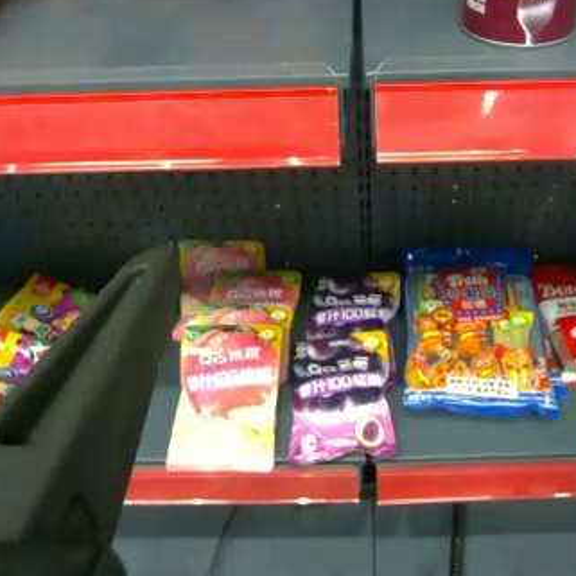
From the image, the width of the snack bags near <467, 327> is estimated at 15.6 cm.
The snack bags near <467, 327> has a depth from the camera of 67.0 cm.
